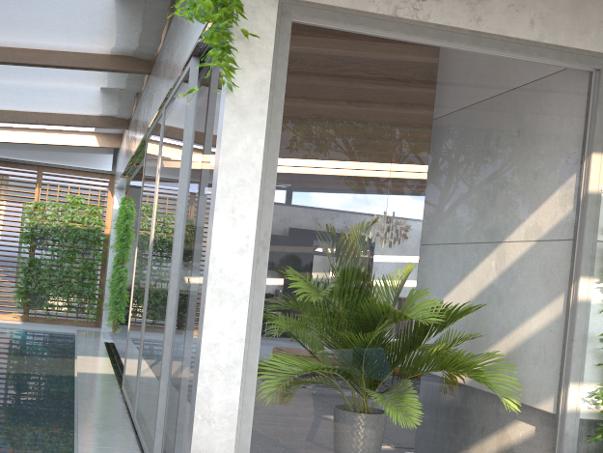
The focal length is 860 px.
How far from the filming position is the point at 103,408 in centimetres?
775

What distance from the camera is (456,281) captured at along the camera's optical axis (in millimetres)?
4366

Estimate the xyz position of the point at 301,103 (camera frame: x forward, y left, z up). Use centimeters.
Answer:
(419, 0, 59)

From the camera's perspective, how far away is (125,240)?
14.8 metres

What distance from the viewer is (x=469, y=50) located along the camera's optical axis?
4.42 m

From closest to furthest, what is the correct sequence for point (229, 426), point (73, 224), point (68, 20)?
point (229, 426) < point (68, 20) < point (73, 224)

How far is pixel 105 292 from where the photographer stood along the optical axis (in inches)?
635

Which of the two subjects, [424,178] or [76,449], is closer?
[424,178]

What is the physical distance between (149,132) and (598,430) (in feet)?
18.9

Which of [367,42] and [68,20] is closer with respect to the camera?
[367,42]

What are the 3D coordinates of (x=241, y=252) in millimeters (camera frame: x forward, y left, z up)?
(4027, 283, -124)

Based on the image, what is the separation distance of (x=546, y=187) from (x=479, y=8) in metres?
0.98

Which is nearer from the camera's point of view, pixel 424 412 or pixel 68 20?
pixel 424 412

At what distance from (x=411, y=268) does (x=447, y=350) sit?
0.46 metres

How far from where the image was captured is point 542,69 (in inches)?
178

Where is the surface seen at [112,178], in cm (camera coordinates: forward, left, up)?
(1715, 380, 97)

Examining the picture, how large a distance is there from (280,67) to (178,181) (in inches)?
68.0

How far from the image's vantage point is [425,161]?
4.34m

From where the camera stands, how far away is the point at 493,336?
4407 millimetres

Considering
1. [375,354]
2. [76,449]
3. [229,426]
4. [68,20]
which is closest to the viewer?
[229,426]

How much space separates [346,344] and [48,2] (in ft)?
16.1

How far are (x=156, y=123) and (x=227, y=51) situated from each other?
4.46m

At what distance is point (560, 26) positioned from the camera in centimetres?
449
